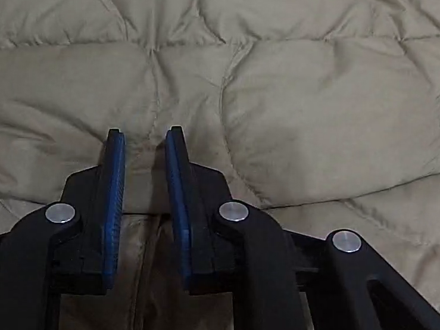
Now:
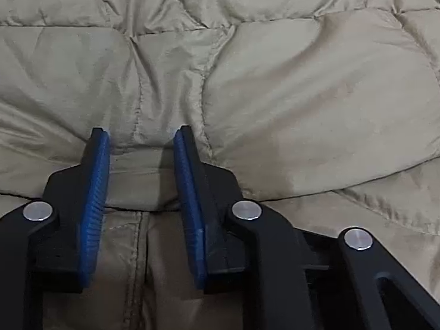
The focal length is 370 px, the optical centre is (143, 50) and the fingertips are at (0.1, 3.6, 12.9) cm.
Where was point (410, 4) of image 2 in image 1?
[413, 32]
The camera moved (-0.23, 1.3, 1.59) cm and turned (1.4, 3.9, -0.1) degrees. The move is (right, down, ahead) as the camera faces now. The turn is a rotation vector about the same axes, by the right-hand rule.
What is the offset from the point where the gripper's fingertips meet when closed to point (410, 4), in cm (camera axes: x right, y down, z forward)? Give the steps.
Match in image 1: (413, 32)
Lens distortion: large, but it mostly cancels out here
With the camera's turn undone = (413, 32) rotated by (-1.4, -3.9, 0.1) degrees = (376, 42)
Parallax in y = 42 - 4 = 38 px
Pixels from centre = 42 - 50 = -8 px
Depth = (focal length × move down - pixels from centre × move ahead) / parallax = (370 × 1.3 - (-8) × 1.59) / 38 = (481 - (-12.72)) / 38 = 493.72 / 38 = 13.0 cm
Right of the camera ≈ 11.7 cm
Down from the camera ≈ -2.0 cm
Offset = (right, down, depth) - fingertips = (11.7, -2.0, 13.0) - (0.1, 3.6, 12.9) = (11.6, -5.6, 0.1) cm
Between the fingers? no
